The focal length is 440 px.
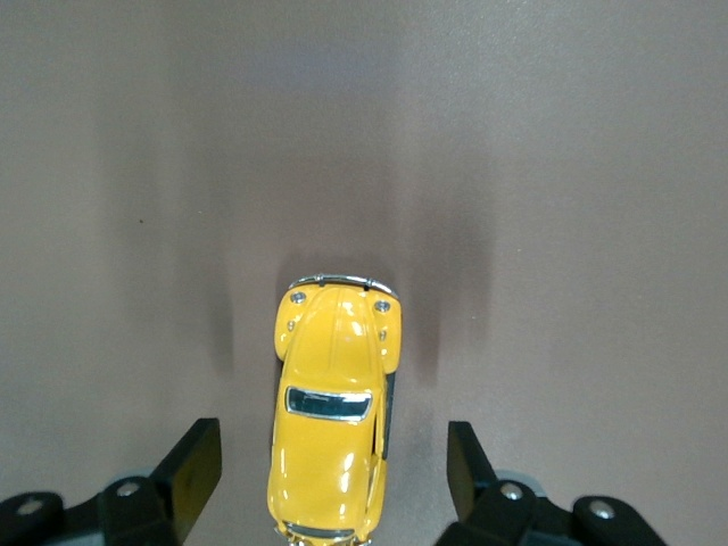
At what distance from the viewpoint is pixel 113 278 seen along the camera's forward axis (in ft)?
0.600

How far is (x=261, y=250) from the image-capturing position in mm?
179

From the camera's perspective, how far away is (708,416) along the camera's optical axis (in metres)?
0.180

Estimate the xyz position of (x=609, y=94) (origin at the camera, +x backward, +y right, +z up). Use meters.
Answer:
(-0.165, 0.092, 0.068)

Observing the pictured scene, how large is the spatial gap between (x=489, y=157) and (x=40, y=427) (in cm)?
22.4

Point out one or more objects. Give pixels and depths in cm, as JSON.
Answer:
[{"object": "car", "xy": [331, 398], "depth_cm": 14.9}]

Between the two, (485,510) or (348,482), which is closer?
(485,510)

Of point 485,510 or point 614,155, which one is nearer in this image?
point 485,510

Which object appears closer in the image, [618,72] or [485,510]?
[485,510]

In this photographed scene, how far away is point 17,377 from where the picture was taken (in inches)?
7.50

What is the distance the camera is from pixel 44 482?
0.197 meters

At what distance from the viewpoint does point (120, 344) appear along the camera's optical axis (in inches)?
7.34

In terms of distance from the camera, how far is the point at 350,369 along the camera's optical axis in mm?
151

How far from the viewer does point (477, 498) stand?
4.45 inches

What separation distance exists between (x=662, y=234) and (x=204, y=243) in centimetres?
18.3

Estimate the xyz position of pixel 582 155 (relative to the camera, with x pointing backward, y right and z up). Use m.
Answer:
(-0.169, 0.083, 0.046)

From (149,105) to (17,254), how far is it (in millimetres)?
85

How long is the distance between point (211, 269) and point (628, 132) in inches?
6.80
